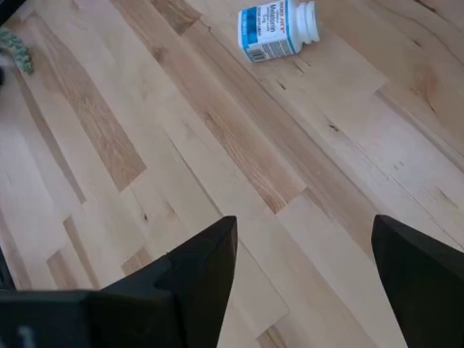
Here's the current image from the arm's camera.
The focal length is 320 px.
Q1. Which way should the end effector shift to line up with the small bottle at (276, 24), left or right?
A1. left

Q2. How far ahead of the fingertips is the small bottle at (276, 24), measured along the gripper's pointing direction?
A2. 258 mm

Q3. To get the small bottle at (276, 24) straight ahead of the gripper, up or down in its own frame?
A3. up

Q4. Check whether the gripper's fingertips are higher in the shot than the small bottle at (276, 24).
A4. no

